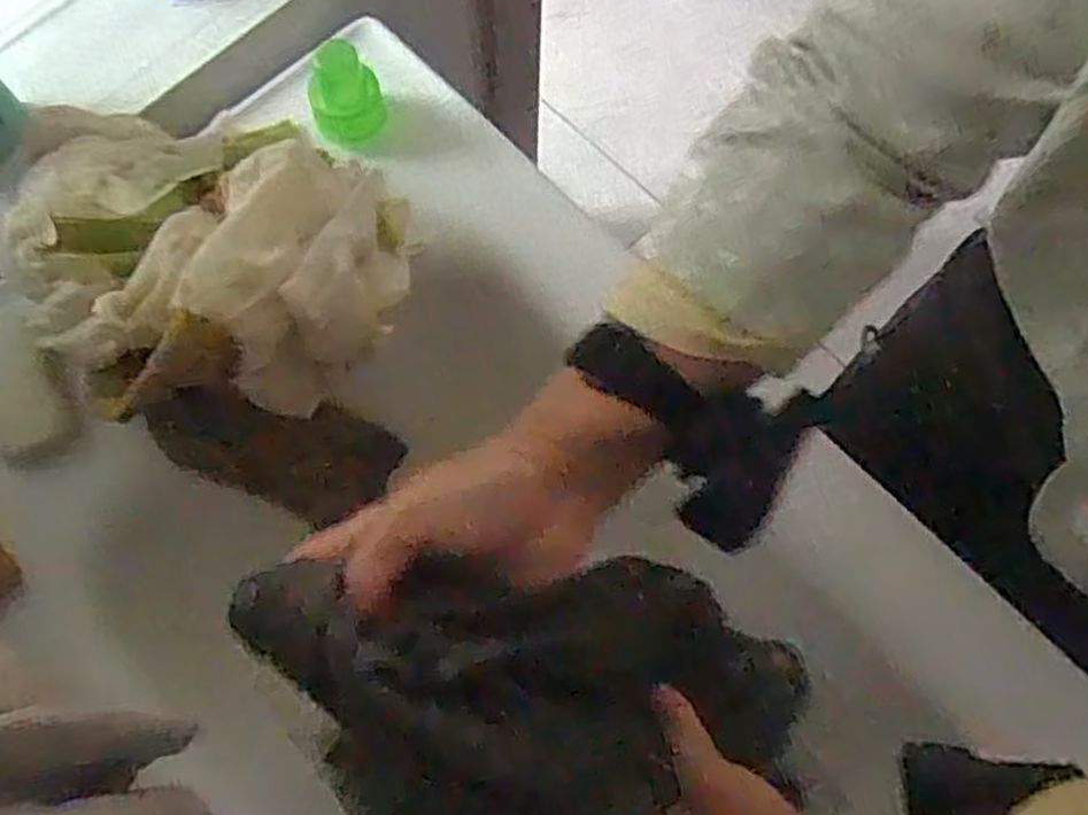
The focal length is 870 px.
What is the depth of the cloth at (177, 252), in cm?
46.8
